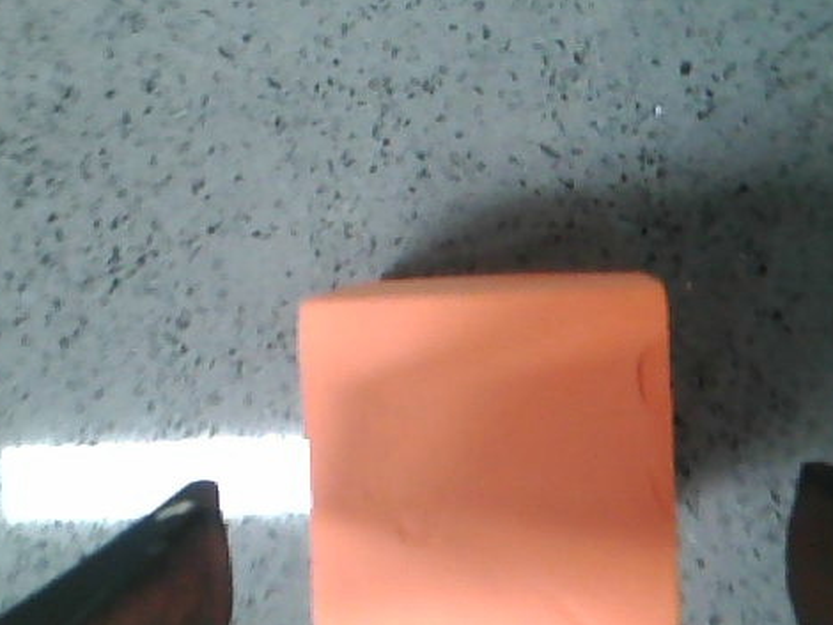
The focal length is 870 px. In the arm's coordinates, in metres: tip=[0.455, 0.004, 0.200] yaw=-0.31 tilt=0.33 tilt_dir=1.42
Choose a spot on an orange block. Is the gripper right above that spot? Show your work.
Orange block: pixel (486, 413)
Going straight down, the gripper lands at: (537, 485)
Gap right in the picture ≈ -0.008 m
Gap up in the picture ≈ 0.012 m
Picture right, in the arm's axes = (cos(yaw), sin(yaw)) = (cos(-0.31), sin(-0.31)) = (0.952, -0.305)
Picture up, in the arm's axes = (-sin(yaw), cos(yaw)) = (0.305, 0.952)
Move = gap right · picture right + gap up · picture up = -0.008 · (0.952, -0.305) + 0.012 · (0.305, 0.952) = (-0.004, 0.014) m
Goal = tip + move = (0.455, 0.004) + (-0.004, 0.014) = (0.451, 0.018) m
Length of the move = √((-0.004)² + 0.014²) = 0.015 m
Lined up (within 0.02 m)? 0.015 < 0.02, so yes
